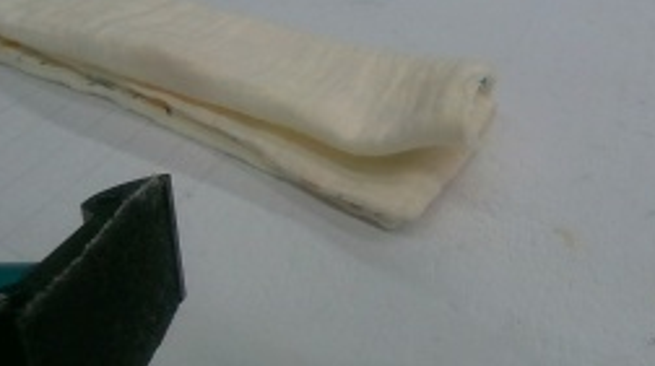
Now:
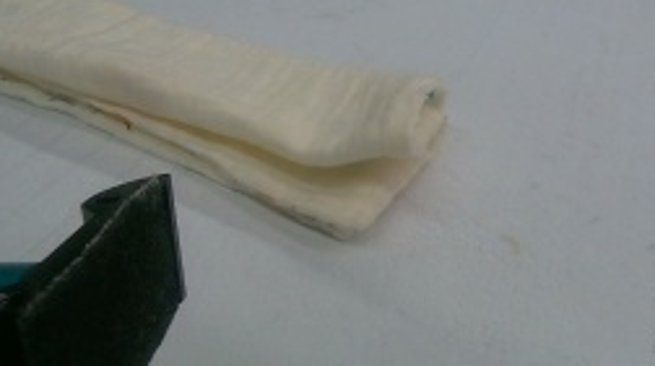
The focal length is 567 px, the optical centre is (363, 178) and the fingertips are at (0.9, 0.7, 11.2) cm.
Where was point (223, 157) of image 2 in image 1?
[267, 144]
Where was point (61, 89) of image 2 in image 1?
[101, 73]
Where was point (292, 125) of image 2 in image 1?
[339, 112]
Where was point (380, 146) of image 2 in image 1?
[433, 135]
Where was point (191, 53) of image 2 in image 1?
[232, 37]
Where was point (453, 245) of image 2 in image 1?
[505, 237]
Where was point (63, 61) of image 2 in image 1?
[105, 43]
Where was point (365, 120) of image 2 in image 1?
[415, 108]
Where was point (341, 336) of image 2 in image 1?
[392, 329]
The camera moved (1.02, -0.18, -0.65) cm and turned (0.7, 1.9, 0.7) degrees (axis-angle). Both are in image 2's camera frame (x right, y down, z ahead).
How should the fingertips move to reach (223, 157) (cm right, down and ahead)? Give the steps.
Same point in image 1: (267, 144)
Lens distortion: small
With the camera's turn undone = (267, 144) rotated by (-0.7, -1.9, -0.7) degrees = (247, 152)
Parallax in x = 247 - 223 = 24 px
Pixels from centre = 247 - 363 = -116 px
Depth = (focal length * move right - pixels from centre * move ahead) / parallax = (567 * 1.02 - (-116) * (-0.65)) / 24 = (578.34 - 75.4) / 24 = 502.94 / 24 = 21.0 cm
Right of the camera = (x - centre x) * depth / focal length = (223 - 363) * 21.0 / 567 = -5.2 cm
Down from the camera = (y - centre y) * depth / focal length = (157 - 178) * 21.0 / 567 = -0.8 cm
From the fingertips = (right, down, depth) - fingertips = (-5.2, -0.8, 21.0) - (0.9, 0.7, 11.2) = (-6.1, -1.5, 9.8) cm
Would closing now pinch that exact spot? no
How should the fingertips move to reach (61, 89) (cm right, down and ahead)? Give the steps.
Same point in image 1: (101, 73)
Lens distortion: small
With the camera's turn undone = (101, 73) rotated by (-0.7, -1.9, -0.7) degrees = (77, 82)
Parallax in x = 77 - 61 = 16 px
Pixels from centre = 77 - 363 = -286 px
Depth = (focal length * move right - pixels from centre * move ahead) / parallax = (567 * 1.02 - (-286) * (-0.65)) / 16 = (578.34 - 185.9) / 16 = 392.44 / 16 = 24.5 cm
Right of the camera: about -13.2 cm
Down from the camera: about -3.9 cm
From the fingertips = (right, down, depth) - fingertips = (-13.2, -3.9, 24.5) - (0.9, 0.7, 11.2) = (-14.1, -4.6, 13.3) cm
Would closing now pinch that exact spot? no
